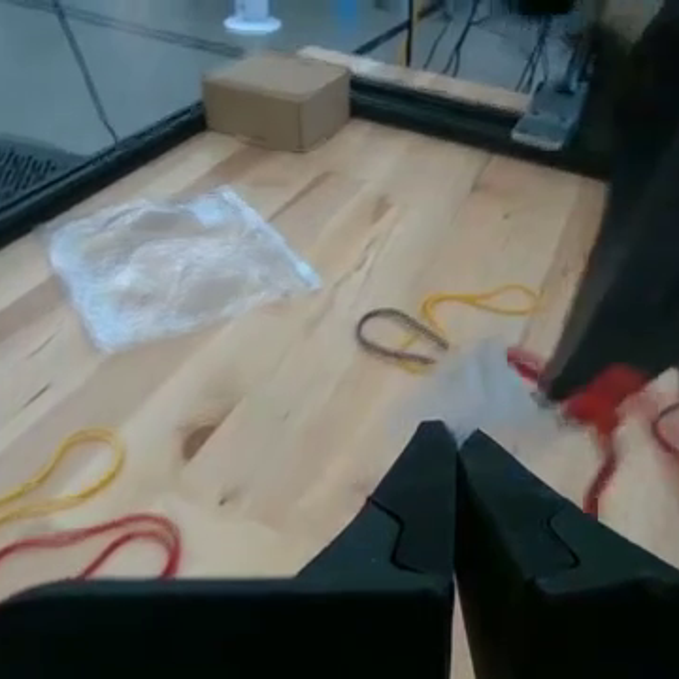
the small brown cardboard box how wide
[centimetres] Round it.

14

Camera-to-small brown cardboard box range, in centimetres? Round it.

56

